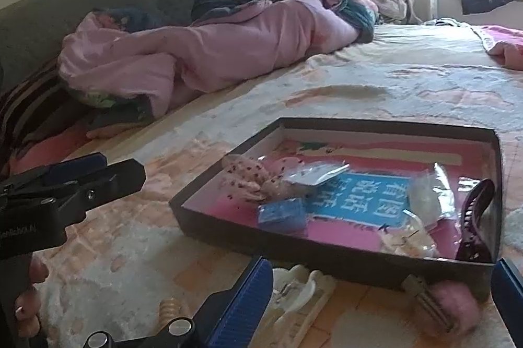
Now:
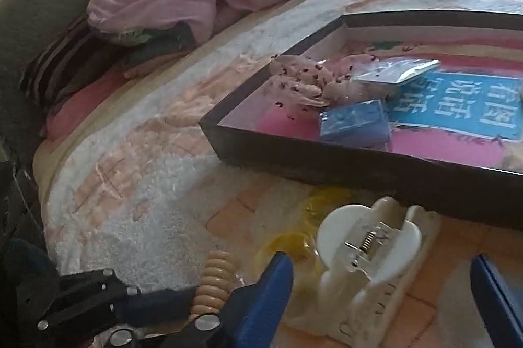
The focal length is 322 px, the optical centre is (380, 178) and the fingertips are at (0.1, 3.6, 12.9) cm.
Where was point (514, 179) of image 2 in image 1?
[380, 255]
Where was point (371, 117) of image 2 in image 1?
[293, 211]
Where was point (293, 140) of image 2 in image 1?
[238, 224]
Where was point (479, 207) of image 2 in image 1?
[360, 274]
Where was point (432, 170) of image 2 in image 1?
[330, 250]
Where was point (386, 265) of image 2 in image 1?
[295, 303]
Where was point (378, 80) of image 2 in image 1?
[301, 181]
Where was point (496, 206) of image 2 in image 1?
[369, 273]
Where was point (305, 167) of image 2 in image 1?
[247, 244]
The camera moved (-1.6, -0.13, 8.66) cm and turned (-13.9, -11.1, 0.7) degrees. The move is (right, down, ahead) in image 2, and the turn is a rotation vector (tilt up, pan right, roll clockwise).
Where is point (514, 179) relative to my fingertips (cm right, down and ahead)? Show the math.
Same point in image 1: (380, 255)
Lens distortion: too large to triangulate
Depth by eye ≈ 12.1 cm
Right of the camera ≈ 5.3 cm
Down from the camera ≈ 0.0 cm
From the fingertips = (right, down, depth) - fingertips = (5.3, 0.0, 12.1) - (0.1, 3.6, 12.9) = (5.2, -3.6, -0.8) cm
Between the fingers? no
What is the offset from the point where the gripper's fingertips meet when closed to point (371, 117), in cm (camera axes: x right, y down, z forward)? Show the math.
Same point in image 1: (293, 211)
Lens distortion: too large to triangulate
Depth by eye ≈ 19.2 cm
Right of the camera = (x - centre x) * depth / focal length = (371 - 380) * 19.2 / 322 = -0.5 cm
Down from the camera = (y - centre y) * depth / focal length = (117 - 178) * 19.2 / 322 = -3.6 cm
From the fingertips = (right, down, depth) - fingertips = (-0.5, -3.6, 19.2) - (0.1, 3.6, 12.9) = (-0.6, -7.2, 6.3) cm
Between the fingers? no
